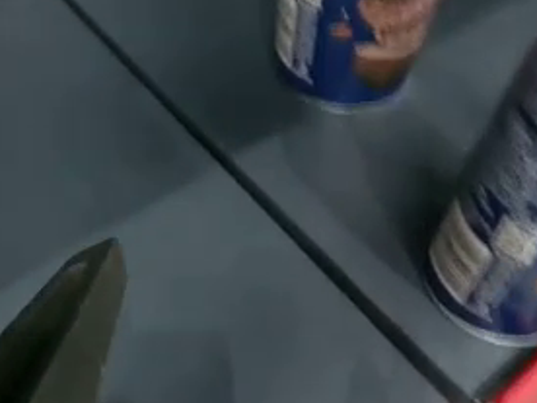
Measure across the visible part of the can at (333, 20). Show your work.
Physical size ≈ 6.5 cm
Edges: (277, 20), (430, 20)
Size in the image = 430 - 277 = 153 px
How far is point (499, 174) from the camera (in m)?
0.193
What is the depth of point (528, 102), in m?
0.174
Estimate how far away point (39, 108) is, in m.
0.270
